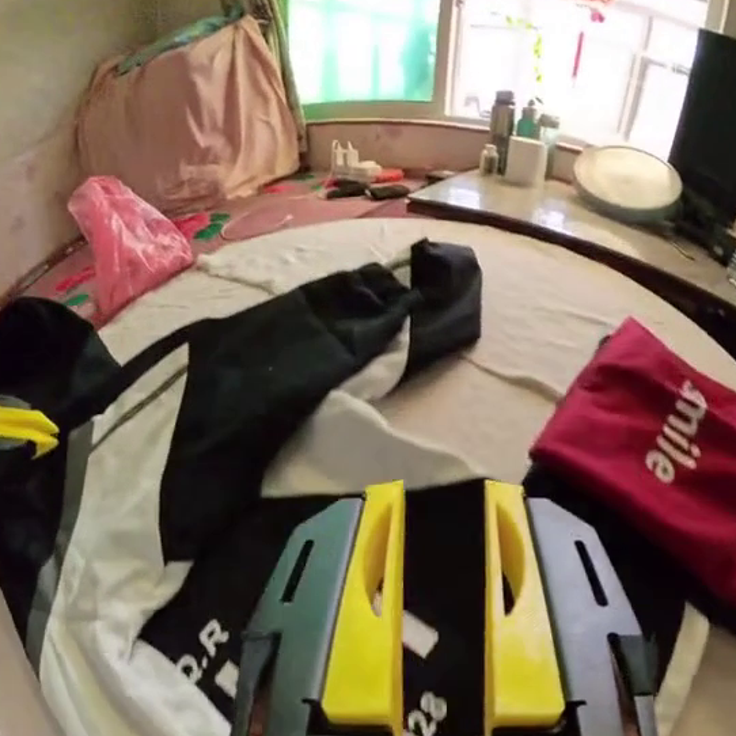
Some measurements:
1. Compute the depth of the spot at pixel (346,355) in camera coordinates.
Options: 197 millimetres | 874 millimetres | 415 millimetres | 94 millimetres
415 millimetres
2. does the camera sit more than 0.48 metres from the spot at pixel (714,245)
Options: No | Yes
Yes
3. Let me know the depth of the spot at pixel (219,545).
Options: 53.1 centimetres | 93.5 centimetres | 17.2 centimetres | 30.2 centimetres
30.2 centimetres
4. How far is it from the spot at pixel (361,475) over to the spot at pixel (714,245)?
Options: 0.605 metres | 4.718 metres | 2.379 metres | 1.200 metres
1.200 metres
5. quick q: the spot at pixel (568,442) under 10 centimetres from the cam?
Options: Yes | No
No
